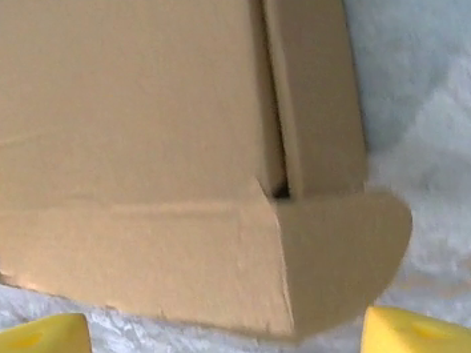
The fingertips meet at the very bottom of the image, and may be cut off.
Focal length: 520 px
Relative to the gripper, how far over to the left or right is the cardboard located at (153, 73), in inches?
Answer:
0.8 left
